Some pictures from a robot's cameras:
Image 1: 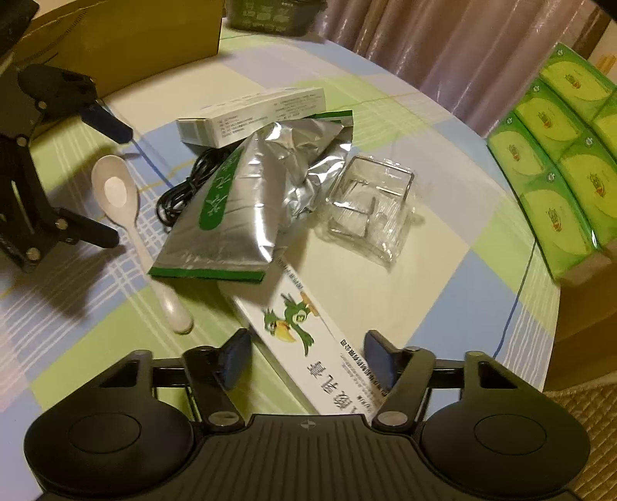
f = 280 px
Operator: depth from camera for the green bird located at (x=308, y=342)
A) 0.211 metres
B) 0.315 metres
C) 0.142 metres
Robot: C
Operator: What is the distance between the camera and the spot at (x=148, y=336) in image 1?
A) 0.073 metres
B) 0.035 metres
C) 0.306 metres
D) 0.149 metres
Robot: D
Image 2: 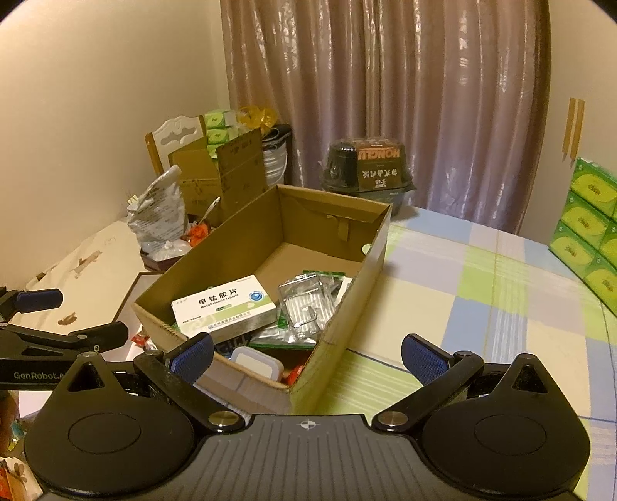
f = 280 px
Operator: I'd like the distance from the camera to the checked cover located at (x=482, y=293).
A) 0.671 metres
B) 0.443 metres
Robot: B
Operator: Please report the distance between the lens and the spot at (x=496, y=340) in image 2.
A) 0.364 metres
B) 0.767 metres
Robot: A
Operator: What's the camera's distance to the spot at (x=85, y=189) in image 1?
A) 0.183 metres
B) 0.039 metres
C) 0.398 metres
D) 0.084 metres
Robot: A
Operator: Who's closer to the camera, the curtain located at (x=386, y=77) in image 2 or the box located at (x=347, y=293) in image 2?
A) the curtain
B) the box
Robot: B
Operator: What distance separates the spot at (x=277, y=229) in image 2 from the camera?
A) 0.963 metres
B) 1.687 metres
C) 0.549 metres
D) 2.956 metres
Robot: C
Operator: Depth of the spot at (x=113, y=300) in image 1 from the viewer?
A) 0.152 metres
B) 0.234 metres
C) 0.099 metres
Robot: A
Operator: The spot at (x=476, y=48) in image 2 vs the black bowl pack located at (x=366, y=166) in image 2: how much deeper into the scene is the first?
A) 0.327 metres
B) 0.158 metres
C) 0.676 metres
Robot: A
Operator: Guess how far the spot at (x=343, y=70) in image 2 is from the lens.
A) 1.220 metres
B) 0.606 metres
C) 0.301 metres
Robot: A
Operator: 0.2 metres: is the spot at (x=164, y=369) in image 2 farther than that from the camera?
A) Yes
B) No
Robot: B
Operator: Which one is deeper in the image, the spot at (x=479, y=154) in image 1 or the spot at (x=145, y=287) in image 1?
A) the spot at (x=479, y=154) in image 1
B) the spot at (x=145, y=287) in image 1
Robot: A
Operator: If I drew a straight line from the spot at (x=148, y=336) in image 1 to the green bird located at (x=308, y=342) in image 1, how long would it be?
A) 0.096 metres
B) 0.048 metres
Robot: A
